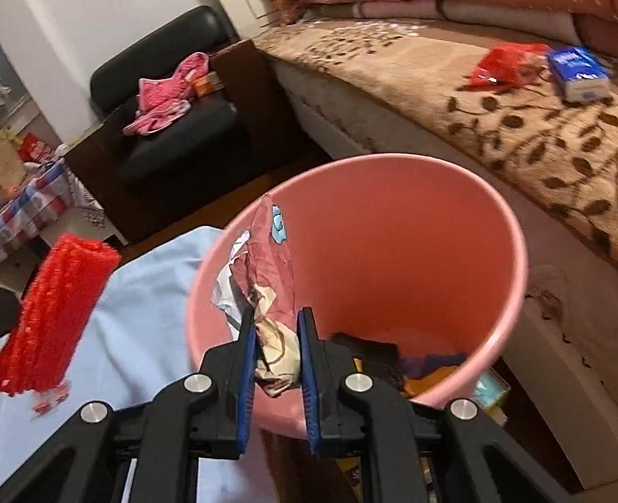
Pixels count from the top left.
**Does the spot at (x=361, y=317) lie beyond 200 mm of the camera? Format: JSON**
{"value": true}

**Now find how far the pink bin at pixel (x=420, y=246) is from the crumpled snack wrapper at pixel (x=268, y=279). I need it in mm. Format: JSON**
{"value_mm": 196}

**Range to the spot at (x=235, y=145), in mm? Format: JSON**
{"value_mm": 1257}

**Estimate how far from the lens the crumpled snack wrapper at pixel (x=268, y=279) is. I need it in mm. Format: JSON**
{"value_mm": 120}

